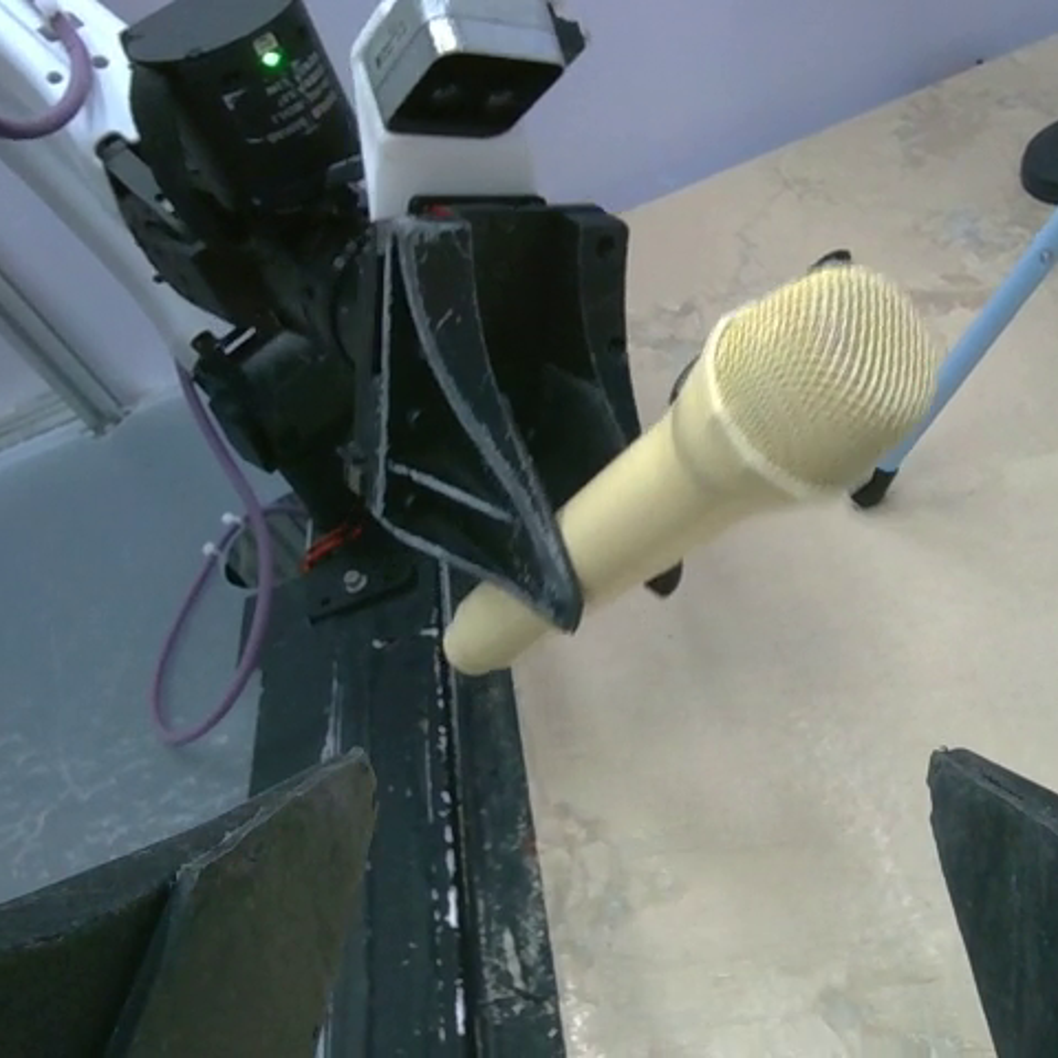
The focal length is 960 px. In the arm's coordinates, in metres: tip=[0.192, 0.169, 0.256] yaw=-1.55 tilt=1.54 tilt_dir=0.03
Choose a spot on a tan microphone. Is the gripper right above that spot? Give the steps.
Tan microphone: pixel (807, 395)
Going straight down, the gripper lands: below the picture
Offset right in the picture ≈ 0.035 m
Offset up in the picture ≈ 0.084 m
Picture right, in the arm's axes = (cos(yaw), sin(yaw)) = (cos(-1.55), sin(-1.55)) = (0.021, -1.000)
Picture up, in the arm's axes = (-sin(yaw), cos(yaw)) = (1.000, 0.021)
Move = offset right · picture right + offset up · picture up = 0.035 · (0.021, -1.000) + 0.084 · (1.000, 0.021) = (0.085, -0.033) m
Target = tip + move = (0.192, 0.169) + (0.085, -0.033) = (0.277, 0.136) m
Distance to move = √(0.085² + (-0.033)²) = 0.091 m
Lined up (within 0.02 m)? 0.091 ≥ 0.02, so no
